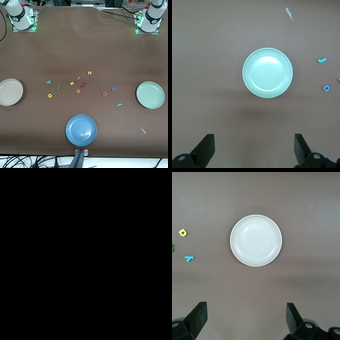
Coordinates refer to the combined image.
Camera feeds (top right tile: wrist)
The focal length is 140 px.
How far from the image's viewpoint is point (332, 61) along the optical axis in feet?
1.756

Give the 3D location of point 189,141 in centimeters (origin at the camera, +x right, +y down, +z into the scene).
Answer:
(-30.1, 26.1, 62.3)

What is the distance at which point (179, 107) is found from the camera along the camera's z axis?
1.980 ft

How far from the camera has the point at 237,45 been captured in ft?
1.807

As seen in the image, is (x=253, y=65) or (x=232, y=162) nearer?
(x=253, y=65)

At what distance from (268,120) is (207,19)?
1.588 ft

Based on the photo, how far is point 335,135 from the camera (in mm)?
576

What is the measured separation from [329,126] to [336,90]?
0.160 meters

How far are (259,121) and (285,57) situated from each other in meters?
0.290

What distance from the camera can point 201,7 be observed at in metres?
0.539

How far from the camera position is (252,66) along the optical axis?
551 millimetres

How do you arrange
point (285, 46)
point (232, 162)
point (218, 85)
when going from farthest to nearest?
point (232, 162)
point (218, 85)
point (285, 46)

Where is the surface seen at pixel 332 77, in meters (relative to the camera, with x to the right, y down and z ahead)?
(0.316, -0.027, 0.544)

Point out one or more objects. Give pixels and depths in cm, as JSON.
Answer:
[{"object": "green plate", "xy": [267, 72], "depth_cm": 55.3}]

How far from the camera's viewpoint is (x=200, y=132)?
2.014ft

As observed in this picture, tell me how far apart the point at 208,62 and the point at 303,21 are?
41.2 centimetres

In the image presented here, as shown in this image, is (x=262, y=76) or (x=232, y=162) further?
(x=232, y=162)

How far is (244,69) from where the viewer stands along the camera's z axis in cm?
54.1
